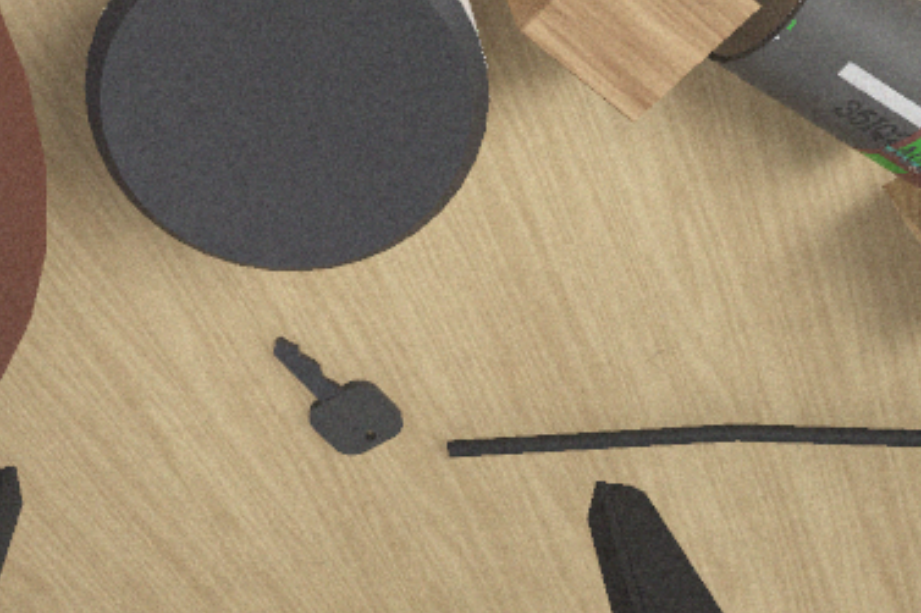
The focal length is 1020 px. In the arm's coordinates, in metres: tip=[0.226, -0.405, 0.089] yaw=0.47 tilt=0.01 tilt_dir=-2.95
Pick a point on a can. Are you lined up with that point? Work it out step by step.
Can: at (289, 74)
Going straight down, the gripper lands at: (319, 125)
Error right in the image ≈ -0.007 m
Error up in the image ≈ 0.011 m
Image right, in the arm's axes = (cos(yaw), sin(yaw)) = (cos(0.47), sin(0.47)) = (0.892, 0.453)
Image up, in the arm's axes = (-sin(yaw), cos(yaw)) = (-0.453, 0.892)
Move = error right * image right + error up * image up = -0.007 * (0.892, 0.453) + 0.011 * (-0.453, 0.892) = (-0.011, 0.007) m
New position = tip + move = (0.226, -0.405) + (-0.011, 0.007) = (0.215, -0.398) m
Distance to move = sqrt((-0.011)^2 + 0.007^2) = 0.013 m
Lined up (within 0.02 m)? 0.013 < 0.02, so yes
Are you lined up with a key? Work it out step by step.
Key: at (343, 406)
Going straight down, the gripper lands at: (319, 125)
Error right in the image ≈ 0.009 m
Error up in the image ≈ -0.111 m
Image right, in the arm's axes = (cos(yaw), sin(yaw)) = (cos(0.47), sin(0.47)) = (0.892, 0.453)
Image up, in the arm's axes = (-sin(yaw), cos(yaw)) = (-0.453, 0.892)
Move = error right * image right + error up * image up = 0.009 * (0.892, 0.453) + (-0.111) * (-0.453, 0.892) = (0.058, -0.095) m
New position = tip + move = (0.226, -0.405) + (0.058, -0.095) = (0.284, -0.500) m
Distance to move = sqrt(0.058^2 + (-0.095)^2) = 0.111 m
Lined up (within 0.02 m)? 0.111 >= 0.02, so no
